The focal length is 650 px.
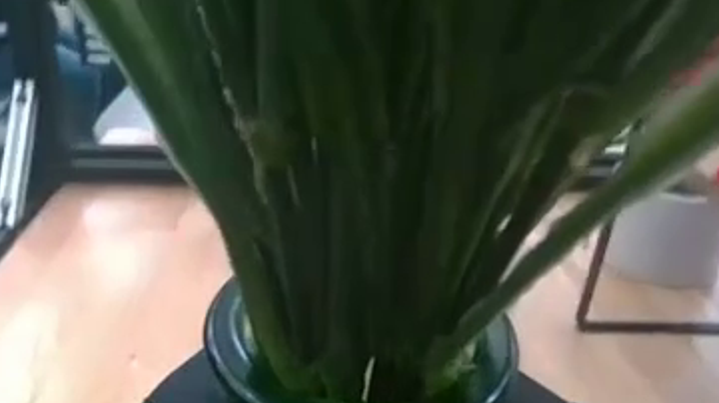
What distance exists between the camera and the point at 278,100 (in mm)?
59

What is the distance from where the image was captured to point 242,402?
0.072 metres

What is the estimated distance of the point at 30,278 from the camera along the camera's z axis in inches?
18.67

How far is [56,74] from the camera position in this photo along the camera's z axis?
605 mm

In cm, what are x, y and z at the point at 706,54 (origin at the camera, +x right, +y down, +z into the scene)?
(2.9, -1.2, 6.0)

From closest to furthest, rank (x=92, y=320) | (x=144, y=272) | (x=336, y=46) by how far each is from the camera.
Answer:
1. (x=336, y=46)
2. (x=92, y=320)
3. (x=144, y=272)

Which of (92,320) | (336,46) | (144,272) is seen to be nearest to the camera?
(336,46)

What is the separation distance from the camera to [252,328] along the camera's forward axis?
0.240 ft

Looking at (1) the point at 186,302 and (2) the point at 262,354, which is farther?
(1) the point at 186,302

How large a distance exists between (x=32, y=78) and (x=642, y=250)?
0.561m

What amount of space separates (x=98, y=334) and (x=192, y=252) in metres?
0.129

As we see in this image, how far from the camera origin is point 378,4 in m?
0.057

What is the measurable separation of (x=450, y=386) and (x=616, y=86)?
0.120 ft

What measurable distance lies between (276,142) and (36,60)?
624 millimetres

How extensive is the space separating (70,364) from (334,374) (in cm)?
37.1

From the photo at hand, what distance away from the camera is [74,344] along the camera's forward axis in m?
0.403

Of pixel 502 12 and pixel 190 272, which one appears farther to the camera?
pixel 190 272

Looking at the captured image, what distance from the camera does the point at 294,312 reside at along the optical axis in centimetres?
7.0

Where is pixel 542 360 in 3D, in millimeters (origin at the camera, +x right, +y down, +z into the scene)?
(118, 105, 434)

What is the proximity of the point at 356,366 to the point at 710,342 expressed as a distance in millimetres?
469

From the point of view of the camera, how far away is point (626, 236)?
53.7 cm

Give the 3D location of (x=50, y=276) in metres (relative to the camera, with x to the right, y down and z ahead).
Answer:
(-0.244, 0.058, 0.476)
